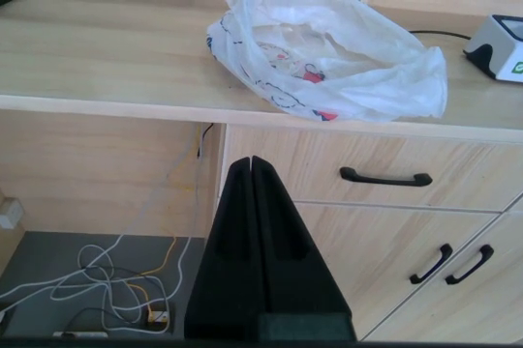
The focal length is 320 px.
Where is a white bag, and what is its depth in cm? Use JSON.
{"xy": [322, 56], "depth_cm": 47.7}
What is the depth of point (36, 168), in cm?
101.9
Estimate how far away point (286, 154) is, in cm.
40.1
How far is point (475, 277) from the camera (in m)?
0.633
